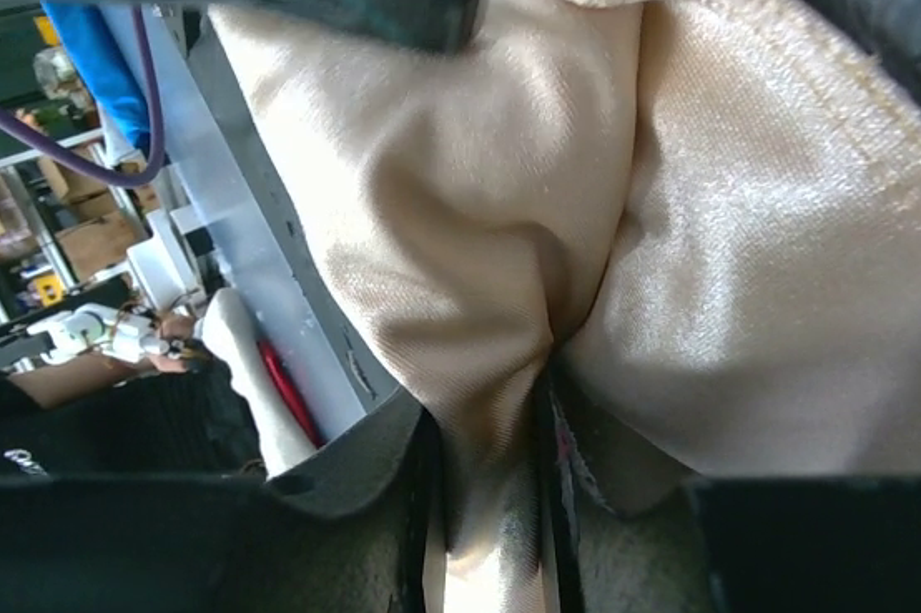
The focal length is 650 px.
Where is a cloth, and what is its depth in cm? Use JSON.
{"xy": [662, 181], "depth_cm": 9.1}
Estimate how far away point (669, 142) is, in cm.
8.6
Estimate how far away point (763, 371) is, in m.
0.090
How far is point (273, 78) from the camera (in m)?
0.090
